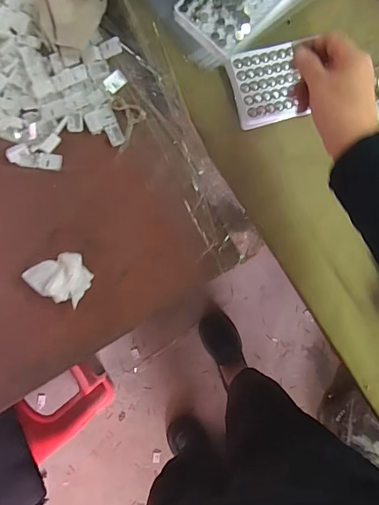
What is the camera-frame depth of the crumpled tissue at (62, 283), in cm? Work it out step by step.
Edges: (24, 271), (76, 308)
Physical span across the view ≈ 7.9 cm
Span in the image = √((76 - 24)² + (308 - 271)²) = 64 px
Focal length ≈ 400 px
Depth = focal length × physical span / span in the image = 400 × 7.9 / 64 = 49.4 cm
